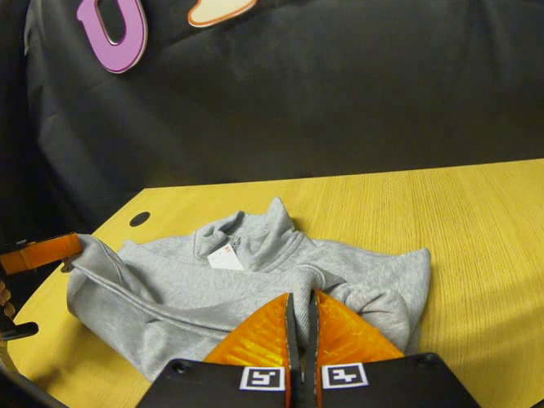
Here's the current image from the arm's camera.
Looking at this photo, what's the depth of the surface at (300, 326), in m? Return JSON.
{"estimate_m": 0.110}

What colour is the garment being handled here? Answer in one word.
Grey

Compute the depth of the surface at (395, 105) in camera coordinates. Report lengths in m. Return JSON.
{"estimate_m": 0.330}

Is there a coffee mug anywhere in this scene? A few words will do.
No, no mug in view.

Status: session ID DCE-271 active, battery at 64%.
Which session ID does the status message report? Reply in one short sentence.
The session ID is DCE-271.

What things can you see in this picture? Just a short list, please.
Sweatshirt, table, dark backdrop, grippers, letter-like cutouts

